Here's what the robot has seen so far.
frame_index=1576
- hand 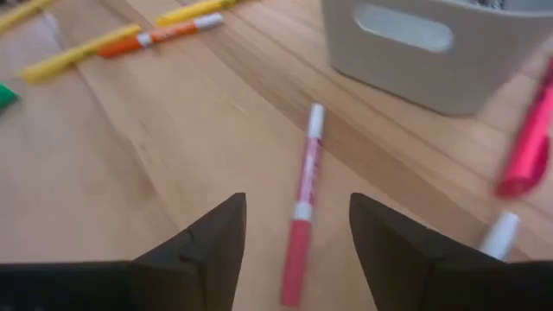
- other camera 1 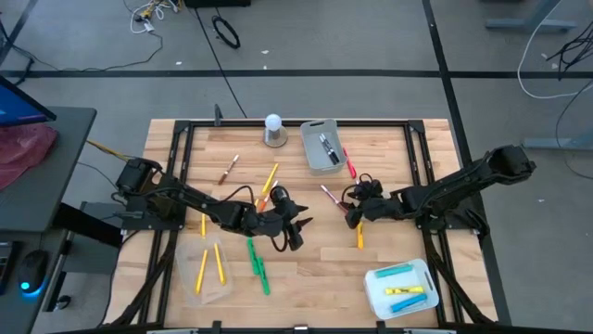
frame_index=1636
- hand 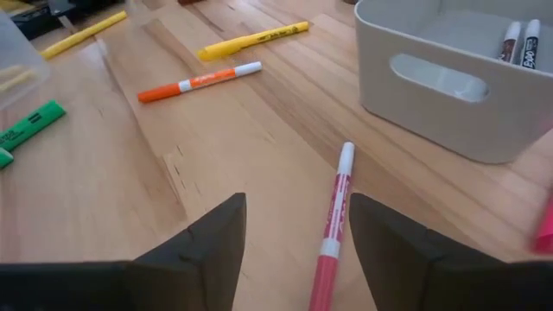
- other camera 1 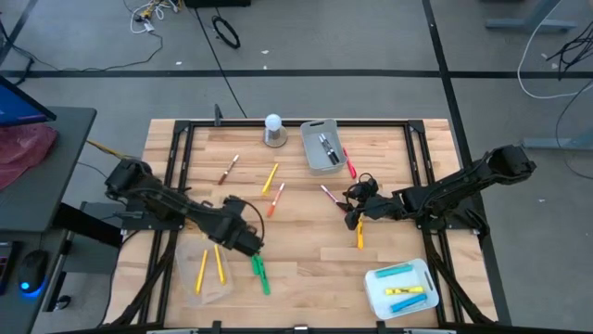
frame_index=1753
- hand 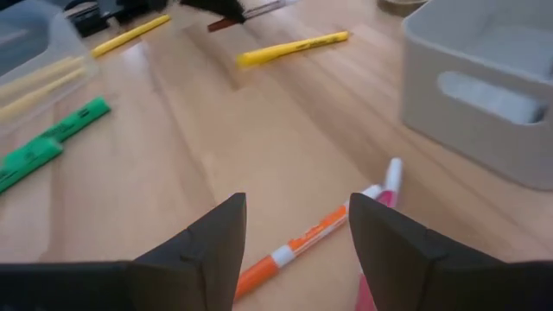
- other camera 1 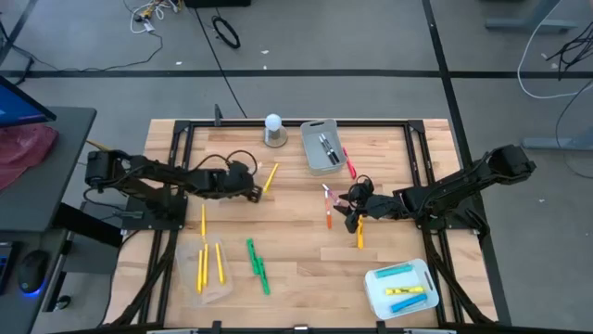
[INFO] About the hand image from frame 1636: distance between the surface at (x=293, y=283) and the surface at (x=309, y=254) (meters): 0.021
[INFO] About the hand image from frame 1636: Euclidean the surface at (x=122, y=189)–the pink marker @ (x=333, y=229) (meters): 0.178
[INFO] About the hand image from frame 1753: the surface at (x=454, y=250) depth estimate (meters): 0.064
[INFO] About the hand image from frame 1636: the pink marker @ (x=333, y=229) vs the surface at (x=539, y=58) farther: surface at (x=539, y=58)
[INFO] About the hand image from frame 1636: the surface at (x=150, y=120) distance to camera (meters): 0.283
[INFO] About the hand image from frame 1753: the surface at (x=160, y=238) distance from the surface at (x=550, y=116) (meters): 0.258
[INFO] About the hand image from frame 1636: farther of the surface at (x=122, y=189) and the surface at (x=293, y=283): surface at (x=122, y=189)
